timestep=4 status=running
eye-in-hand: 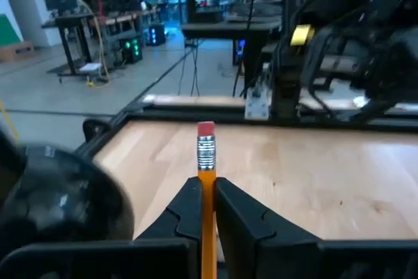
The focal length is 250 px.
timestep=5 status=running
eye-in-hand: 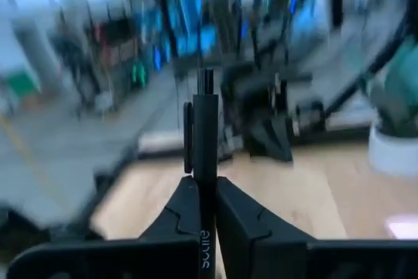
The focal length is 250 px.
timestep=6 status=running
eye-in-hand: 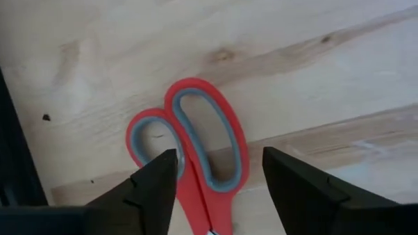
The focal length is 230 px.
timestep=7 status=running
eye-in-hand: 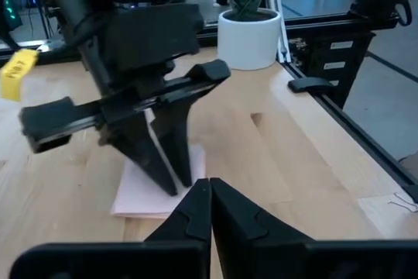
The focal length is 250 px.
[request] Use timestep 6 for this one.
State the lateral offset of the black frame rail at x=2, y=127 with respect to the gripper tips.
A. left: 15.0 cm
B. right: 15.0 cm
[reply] A
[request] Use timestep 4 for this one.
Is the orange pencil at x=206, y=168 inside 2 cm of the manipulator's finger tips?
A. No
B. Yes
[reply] B
